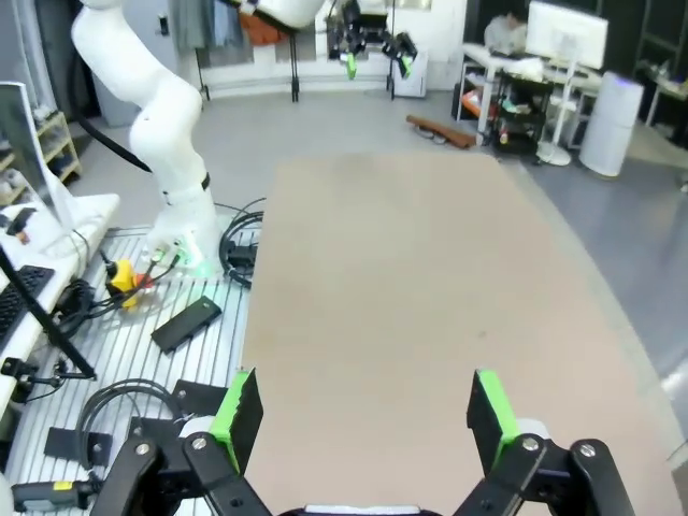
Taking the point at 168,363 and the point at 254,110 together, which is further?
the point at 254,110

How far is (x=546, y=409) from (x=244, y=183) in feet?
8.004

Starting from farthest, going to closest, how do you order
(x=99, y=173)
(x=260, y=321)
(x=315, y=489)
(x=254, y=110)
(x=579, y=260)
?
(x=254, y=110) → (x=99, y=173) → (x=579, y=260) → (x=260, y=321) → (x=315, y=489)

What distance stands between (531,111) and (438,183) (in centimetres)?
236.5

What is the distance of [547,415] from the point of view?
0.455 m

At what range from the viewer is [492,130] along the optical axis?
2.795m

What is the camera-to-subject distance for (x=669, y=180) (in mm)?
2834

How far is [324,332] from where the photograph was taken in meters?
0.567

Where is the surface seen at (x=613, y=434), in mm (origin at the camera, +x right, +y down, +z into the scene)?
(377, 234, 419)

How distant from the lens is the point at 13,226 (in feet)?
2.869

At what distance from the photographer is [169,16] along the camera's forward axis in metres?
2.867

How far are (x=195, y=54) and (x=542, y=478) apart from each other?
446.3 cm

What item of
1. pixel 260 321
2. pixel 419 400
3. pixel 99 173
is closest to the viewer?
pixel 419 400

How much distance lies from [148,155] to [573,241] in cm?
230.6

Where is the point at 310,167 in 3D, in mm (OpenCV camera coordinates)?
(-84, -248, 934)

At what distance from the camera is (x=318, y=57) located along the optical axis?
147.20 inches

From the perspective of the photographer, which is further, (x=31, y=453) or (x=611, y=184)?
(x=611, y=184)

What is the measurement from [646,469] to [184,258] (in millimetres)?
976

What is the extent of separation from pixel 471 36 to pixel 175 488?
4.400 meters

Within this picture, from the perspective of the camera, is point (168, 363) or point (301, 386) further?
point (168, 363)

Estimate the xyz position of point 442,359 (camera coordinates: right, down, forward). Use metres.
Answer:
(0.138, 0.129, 0.530)

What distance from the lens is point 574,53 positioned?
2.238 meters

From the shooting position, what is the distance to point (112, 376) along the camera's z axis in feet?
2.170
